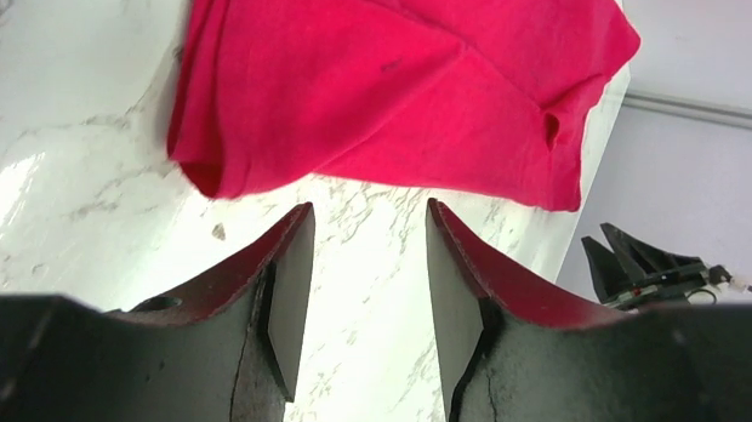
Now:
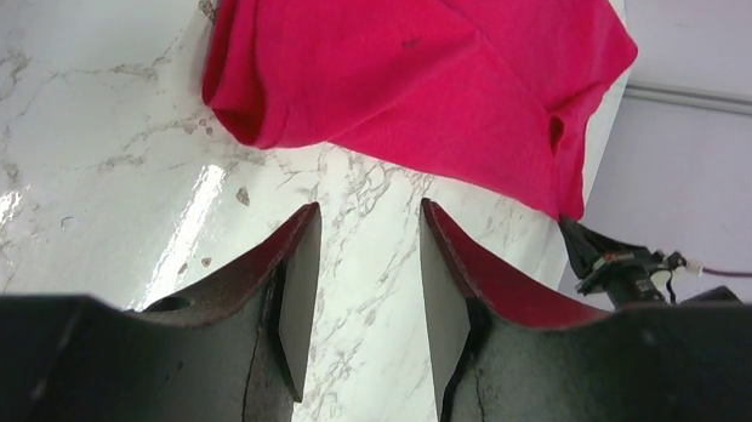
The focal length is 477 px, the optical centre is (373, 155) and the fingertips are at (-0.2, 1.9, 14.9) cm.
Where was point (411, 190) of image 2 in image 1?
[395, 214]
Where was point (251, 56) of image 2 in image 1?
[211, 107]
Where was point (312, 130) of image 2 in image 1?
[282, 172]
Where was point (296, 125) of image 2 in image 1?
[261, 174]
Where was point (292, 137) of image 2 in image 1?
[258, 185]
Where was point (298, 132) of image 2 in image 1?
[265, 179]
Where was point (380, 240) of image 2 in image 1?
[362, 264]
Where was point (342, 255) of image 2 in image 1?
[322, 281]
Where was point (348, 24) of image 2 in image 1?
[320, 58]
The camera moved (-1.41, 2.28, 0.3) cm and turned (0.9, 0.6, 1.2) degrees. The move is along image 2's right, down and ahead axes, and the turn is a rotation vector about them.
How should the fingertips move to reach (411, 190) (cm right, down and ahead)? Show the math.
In image 1: (395, 214)
Lens distortion: small
With the camera's turn undone = (395, 214) rotated by (-0.9, -0.6, -1.2) degrees = (391, 221)
Disparity in y = 221 - 190 = 31 px
Pixels from centre = 221 - 155 = 66 px
Depth = (focal length * move down - pixels from centre * move ahead) / disparity = (477 * 2.28 - 66 * 0.3) / 31 = (1087.56 - 19.8) / 31 = 1067.76 / 31 = 34.4 cm
Right of the camera = (x - centre x) * depth / focal length = (411 - 373) * 34.4 / 477 = 2.7 cm
Down from the camera = (y - centre y) * depth / focal length = (190 - 155) * 34.4 / 477 = 2.5 cm
From the fingertips = (right, down, depth) - fingertips = (2.7, 2.5, 34.4) - (-0.2, 1.9, 14.9) = (2.9, 0.6, 19.5) cm
Between the fingers? no
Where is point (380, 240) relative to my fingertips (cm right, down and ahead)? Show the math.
In image 1: (362, 264)
Lens distortion: small
With the camera's turn undone = (362, 264) rotated by (-0.9, -0.6, -1.2) degrees = (359, 272)
Disparity in y = 272 - 240 = 32 px
Pixels from centre = 272 - 155 = 117 px
Depth = (focal length * move down - pixels from centre * move ahead) / disparity = (477 * 2.28 - 117 * 0.3) / 32 = (1087.56 - 35.1) / 32 = 1052.46 / 32 = 32.9 cm
Right of the camera = (x - centre x) * depth / focal length = (380 - 373) * 32.9 / 477 = 0.5 cm
Down from the camera = (y - centre y) * depth / focal length = (240 - 155) * 32.9 / 477 = 5.9 cm
From the fingertips = (right, down, depth) - fingertips = (0.5, 5.9, 32.9) - (-0.2, 1.9, 14.9) = (0.7, 4.0, 18.0) cm
Between the fingers? no
